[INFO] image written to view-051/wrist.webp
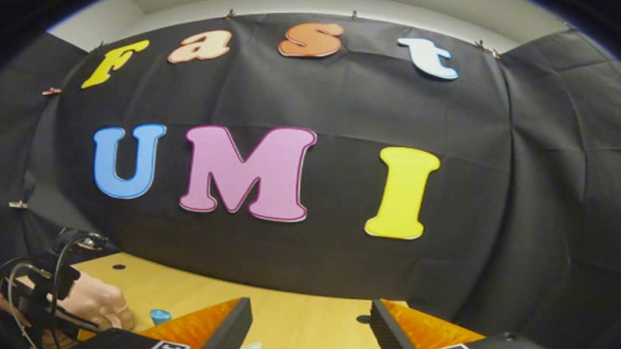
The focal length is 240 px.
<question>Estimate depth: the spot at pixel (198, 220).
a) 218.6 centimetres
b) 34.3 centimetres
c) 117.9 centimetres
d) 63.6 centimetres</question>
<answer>d</answer>
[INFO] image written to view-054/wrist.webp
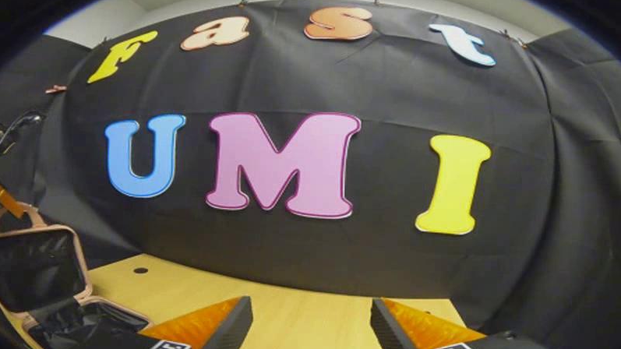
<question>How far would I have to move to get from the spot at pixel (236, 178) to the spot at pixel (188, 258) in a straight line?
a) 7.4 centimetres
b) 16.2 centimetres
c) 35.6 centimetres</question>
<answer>c</answer>
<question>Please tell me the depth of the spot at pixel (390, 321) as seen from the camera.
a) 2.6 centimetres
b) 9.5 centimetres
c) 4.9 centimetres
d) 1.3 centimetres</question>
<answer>b</answer>
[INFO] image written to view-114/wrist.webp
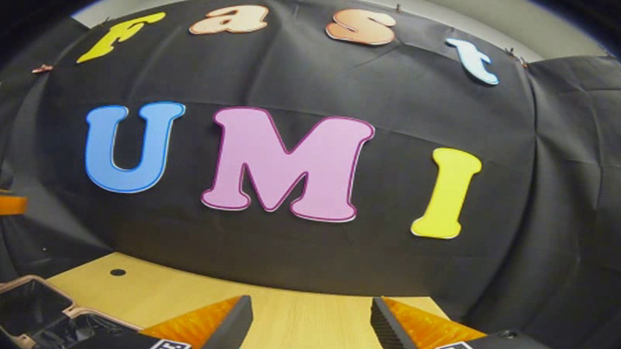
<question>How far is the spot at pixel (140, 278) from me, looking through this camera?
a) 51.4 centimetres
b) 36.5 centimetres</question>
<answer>a</answer>
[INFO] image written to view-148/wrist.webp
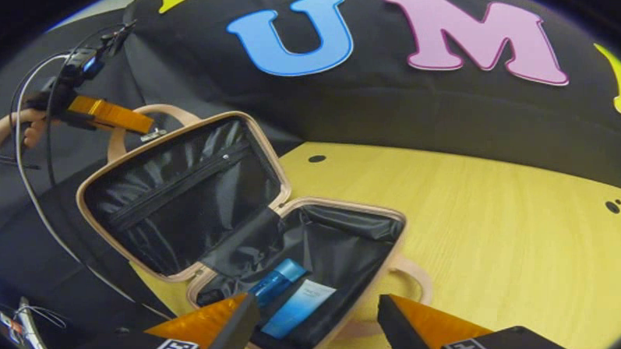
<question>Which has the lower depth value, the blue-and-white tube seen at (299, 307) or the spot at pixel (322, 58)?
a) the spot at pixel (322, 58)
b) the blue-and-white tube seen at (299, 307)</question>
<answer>b</answer>
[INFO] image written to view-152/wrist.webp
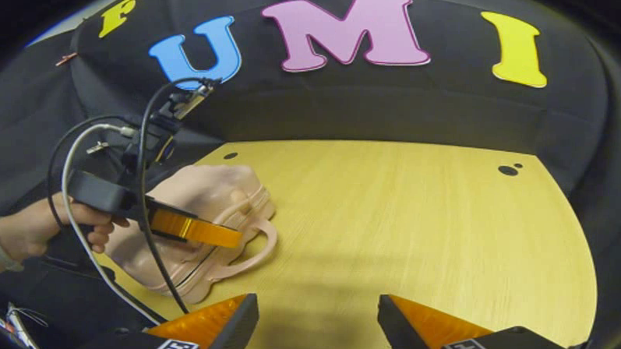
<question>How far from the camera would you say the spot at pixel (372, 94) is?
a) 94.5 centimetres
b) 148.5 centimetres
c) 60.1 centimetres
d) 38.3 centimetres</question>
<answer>c</answer>
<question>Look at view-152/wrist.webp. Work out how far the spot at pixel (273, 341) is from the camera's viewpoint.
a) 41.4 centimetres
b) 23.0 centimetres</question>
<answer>b</answer>
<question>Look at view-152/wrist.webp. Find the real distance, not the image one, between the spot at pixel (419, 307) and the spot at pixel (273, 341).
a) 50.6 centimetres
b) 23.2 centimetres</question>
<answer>b</answer>
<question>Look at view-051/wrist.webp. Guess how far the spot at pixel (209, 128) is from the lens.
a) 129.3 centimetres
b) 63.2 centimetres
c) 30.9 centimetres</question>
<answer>b</answer>
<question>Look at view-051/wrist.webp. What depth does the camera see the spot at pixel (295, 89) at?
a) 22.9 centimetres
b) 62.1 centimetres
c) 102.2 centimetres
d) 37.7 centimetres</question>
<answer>b</answer>
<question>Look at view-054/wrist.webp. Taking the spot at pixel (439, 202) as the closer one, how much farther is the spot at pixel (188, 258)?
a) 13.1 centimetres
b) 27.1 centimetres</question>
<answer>a</answer>
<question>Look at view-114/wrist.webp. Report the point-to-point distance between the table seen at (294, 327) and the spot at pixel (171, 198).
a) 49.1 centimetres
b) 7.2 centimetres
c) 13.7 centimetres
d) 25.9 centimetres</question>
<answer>a</answer>
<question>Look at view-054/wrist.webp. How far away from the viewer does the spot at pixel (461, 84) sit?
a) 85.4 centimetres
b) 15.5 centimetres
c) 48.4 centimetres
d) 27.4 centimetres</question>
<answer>c</answer>
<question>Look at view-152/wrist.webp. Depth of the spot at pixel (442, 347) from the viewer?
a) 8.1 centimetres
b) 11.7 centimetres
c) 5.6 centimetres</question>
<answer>c</answer>
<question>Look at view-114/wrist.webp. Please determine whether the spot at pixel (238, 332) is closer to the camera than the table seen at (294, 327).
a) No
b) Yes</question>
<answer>b</answer>
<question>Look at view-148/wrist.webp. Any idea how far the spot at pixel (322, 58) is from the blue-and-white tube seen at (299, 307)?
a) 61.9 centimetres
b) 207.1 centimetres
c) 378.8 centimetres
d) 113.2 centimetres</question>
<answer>a</answer>
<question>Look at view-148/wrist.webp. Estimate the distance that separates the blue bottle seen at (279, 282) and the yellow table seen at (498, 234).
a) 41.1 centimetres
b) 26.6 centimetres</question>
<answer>a</answer>
